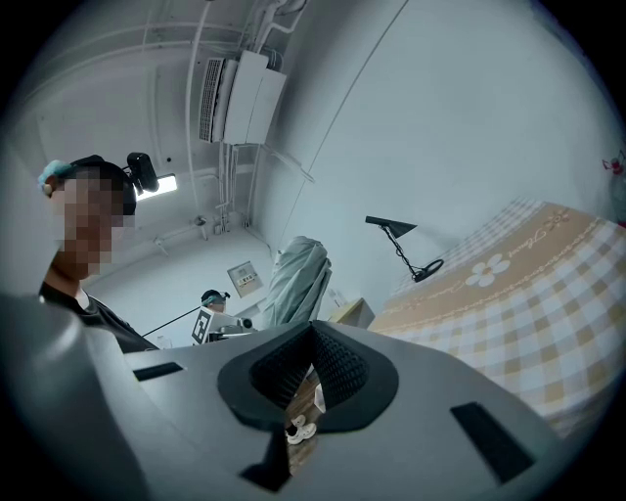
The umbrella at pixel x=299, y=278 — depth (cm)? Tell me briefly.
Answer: The umbrella at pixel x=299, y=278 sits about 17.3 cm away.
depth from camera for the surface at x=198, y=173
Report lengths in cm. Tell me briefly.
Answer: Its depth is about 154.0 cm.
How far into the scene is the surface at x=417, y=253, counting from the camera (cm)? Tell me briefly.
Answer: 99.4 cm, roughly.
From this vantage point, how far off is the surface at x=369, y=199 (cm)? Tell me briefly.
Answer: It's roughly 112.3 cm from the lens.
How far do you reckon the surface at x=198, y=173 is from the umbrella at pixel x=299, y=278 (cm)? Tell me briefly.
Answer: The distance is about 226.6 cm.
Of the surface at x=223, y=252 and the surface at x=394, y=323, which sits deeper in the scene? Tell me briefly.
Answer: The more distant is the surface at x=223, y=252.
